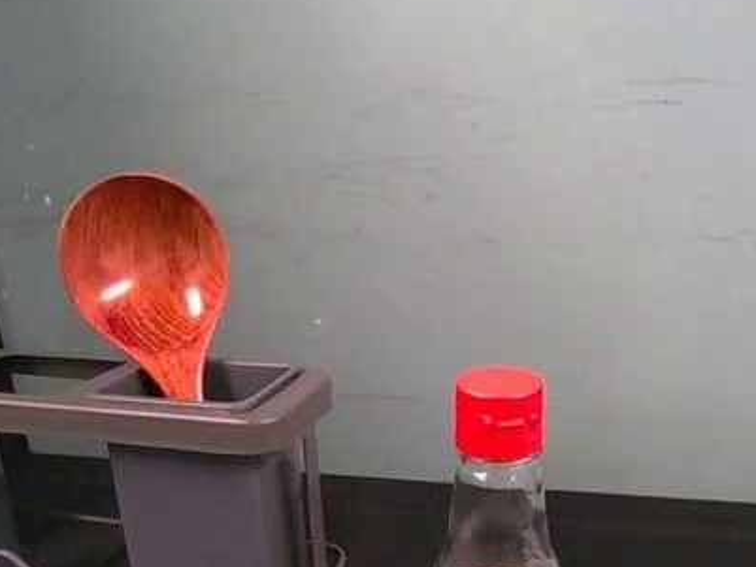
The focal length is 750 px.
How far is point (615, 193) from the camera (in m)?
0.741
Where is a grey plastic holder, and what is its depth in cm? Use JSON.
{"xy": [178, 424], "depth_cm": 24.2}
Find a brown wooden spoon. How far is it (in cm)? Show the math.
Location: (146, 274)
Endpoints: (121, 351), (164, 177)
Apparent span = √((164 - 121)² + (351 - 177)²) = 179 px
Physical span ≈ 6.7 cm
Distance = focal length × physical span / apparent span = 750 × 6.7 / 179 = 28.1 cm
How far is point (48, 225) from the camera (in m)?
0.871
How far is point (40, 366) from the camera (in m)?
0.321
